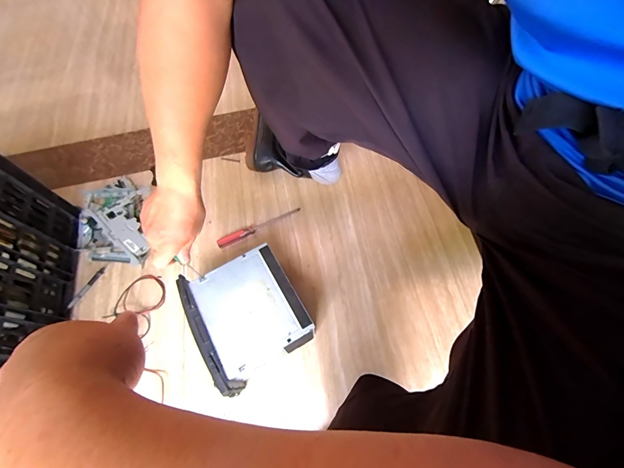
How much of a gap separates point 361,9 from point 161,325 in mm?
644

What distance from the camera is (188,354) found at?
62.1 cm

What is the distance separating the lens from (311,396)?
0.575 m

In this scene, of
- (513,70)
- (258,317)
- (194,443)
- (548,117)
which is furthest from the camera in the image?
(258,317)

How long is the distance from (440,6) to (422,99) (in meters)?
0.089

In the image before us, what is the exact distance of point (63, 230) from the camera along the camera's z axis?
0.695 meters

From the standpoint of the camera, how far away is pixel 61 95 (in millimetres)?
1008

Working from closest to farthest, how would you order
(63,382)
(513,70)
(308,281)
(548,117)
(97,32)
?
(63,382), (548,117), (513,70), (308,281), (97,32)

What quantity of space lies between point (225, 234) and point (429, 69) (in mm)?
534

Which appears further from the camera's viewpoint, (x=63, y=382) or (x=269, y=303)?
(x=269, y=303)

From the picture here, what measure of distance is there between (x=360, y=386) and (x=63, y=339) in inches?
8.85

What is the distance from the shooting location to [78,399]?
0.115 metres

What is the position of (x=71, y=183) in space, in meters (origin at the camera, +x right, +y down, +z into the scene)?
(-0.646, -0.135, 0.835)

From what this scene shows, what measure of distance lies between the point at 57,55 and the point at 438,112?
1400 millimetres

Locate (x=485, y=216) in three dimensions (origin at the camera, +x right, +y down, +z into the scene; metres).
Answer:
(0.193, -0.020, 0.346)

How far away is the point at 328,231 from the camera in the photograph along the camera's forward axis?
0.701 m

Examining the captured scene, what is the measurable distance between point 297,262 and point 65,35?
132.0 centimetres

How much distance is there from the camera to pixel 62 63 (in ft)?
3.544

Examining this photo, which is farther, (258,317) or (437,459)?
(258,317)

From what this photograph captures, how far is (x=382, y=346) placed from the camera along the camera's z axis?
1.952 feet

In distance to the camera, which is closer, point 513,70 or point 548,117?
point 548,117

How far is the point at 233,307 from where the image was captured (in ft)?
1.722

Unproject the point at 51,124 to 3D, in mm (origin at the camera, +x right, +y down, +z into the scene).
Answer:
(-780, -329, 929)
